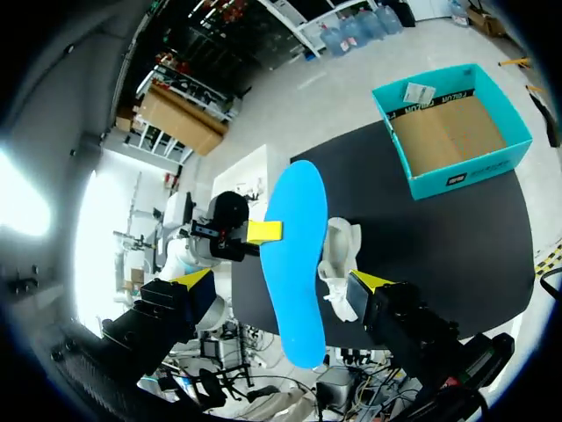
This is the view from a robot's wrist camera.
[INFO] depth to the insole at pixel (299, 265): 0.18 m.
[INFO] viewer distance to the surface at (262, 91): 2.74 m.
[INFO] distance camera to the surface at (288, 185): 0.22 m.
[INFO] straight-line distance the insole at pixel (299, 265) to the surface at (185, 89): 3.52 m.
[INFO] range to the surface at (383, 324): 0.06 m.
[INFO] range the surface at (288, 185) to the surface at (383, 324): 0.18 m.
[INFO] nearest pick (the surface at (199, 189), the surface at (349, 351)): The surface at (349, 351).
